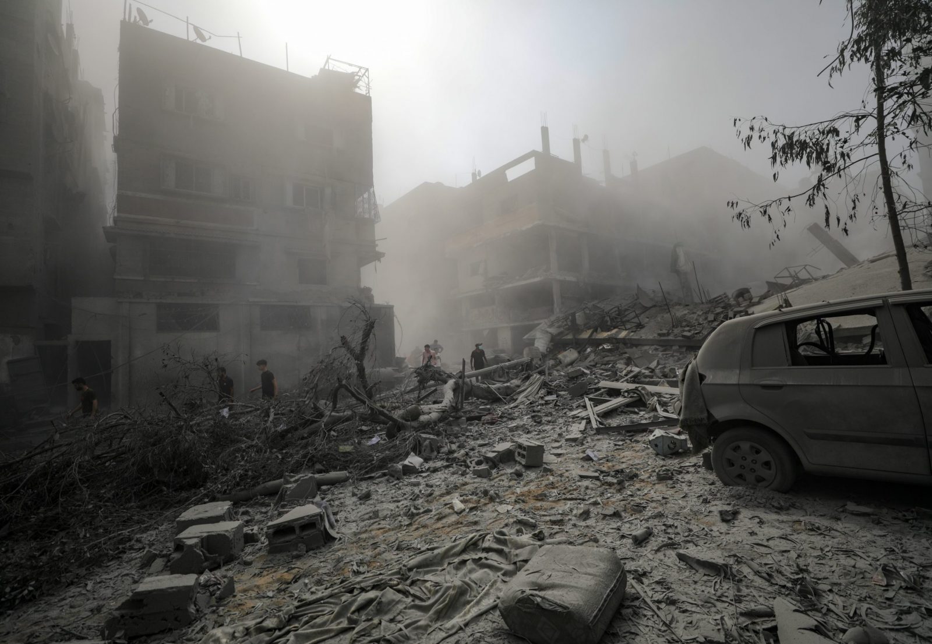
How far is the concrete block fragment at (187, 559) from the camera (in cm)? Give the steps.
Edge pixels: (170, 562), (206, 562)
Real size ≈ 30.1 cm
Size in the image = 206 − 170 = 36 px
Focal length ≈ 420 px
Distance = focal length × real size ÷ size in the image = 420 × 30.1 ÷ 36 = 351.2 cm
